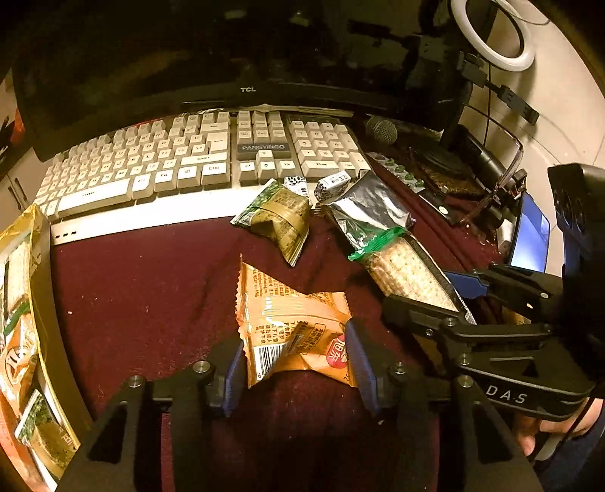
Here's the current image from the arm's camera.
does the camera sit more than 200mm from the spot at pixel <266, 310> No
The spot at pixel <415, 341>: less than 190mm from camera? Yes
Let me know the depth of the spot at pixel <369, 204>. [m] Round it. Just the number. 0.18
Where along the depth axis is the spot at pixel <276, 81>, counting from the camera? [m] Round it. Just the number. 0.23
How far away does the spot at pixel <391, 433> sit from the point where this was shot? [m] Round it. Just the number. 0.10
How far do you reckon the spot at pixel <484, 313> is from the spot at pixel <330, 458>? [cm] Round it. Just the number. 18
